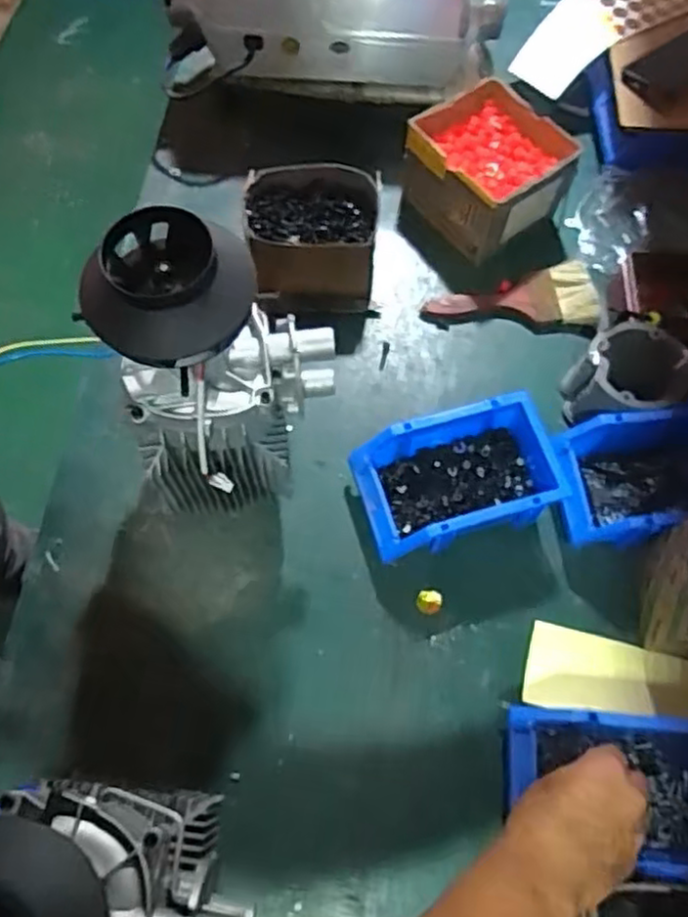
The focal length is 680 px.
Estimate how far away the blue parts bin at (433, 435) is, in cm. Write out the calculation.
Opposite edges: (362, 503), (551, 445)
Physical size ≈ 19.2 cm
Apparent size = sqrt((551 - 362)^2 + (503 - 445)^2) = 198 px
Depth = focal length * physical size / apparent size = 680 * 19.2 / 198 = 65.9 cm
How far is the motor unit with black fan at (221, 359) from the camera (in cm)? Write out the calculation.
Opposite edges: (179, 207), (180, 512)
Physical size ≈ 23.9 cm
Apparent size = sqrt((180 - 179)^2 + (512 - 207)^2) = 305 px
Depth = focal length * physical size / apparent size = 680 * 23.9 / 305 = 53.3 cm
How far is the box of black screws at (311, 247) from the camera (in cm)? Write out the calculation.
Opposite edges: (310, 163), (310, 312)
Physical size ≈ 16.6 cm
Apparent size = 312 - 163 = 149 px
Depth = focal length * physical size / apparent size = 680 * 16.6 / 149 = 75.8 cm
